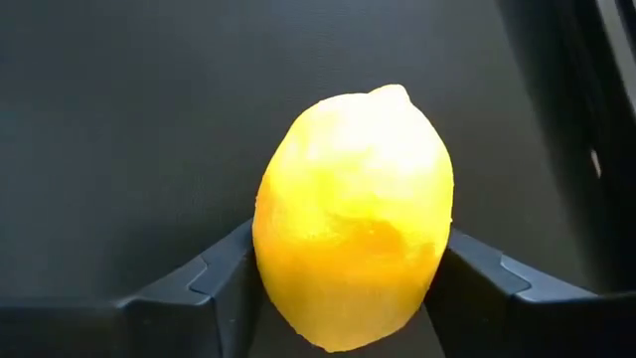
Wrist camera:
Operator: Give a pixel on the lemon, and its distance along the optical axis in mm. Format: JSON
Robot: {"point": [354, 215], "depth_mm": 69}
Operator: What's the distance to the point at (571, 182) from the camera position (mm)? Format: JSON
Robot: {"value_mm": 130}
